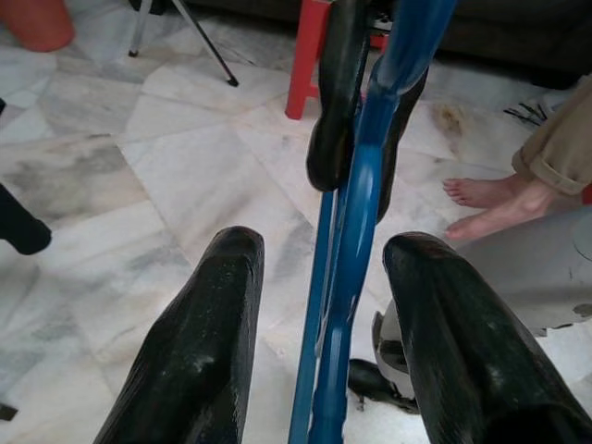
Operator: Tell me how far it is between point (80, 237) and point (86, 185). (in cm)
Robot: About 16.4 cm.
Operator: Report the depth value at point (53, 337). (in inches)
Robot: About 32.7 in.
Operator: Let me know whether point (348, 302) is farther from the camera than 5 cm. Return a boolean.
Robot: True
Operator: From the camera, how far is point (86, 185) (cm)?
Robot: About 103.4 cm.
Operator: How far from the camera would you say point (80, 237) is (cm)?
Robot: About 95.4 cm.
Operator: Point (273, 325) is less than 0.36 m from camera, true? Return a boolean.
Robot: False
